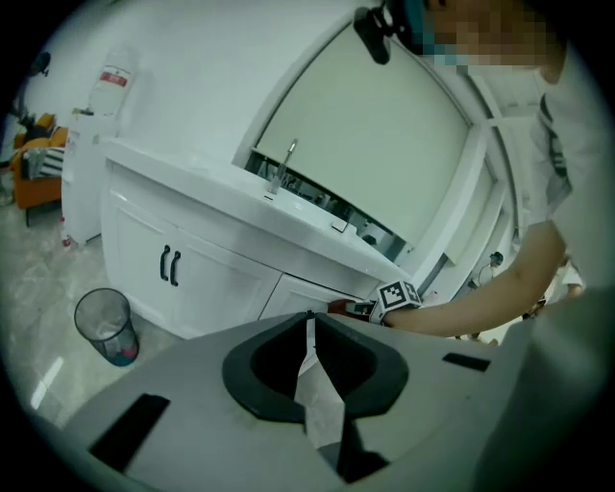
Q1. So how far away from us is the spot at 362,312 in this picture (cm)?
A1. 35.6 cm

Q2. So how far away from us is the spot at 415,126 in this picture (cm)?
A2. 81.1 cm

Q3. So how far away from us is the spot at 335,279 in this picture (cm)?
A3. 39.4 cm

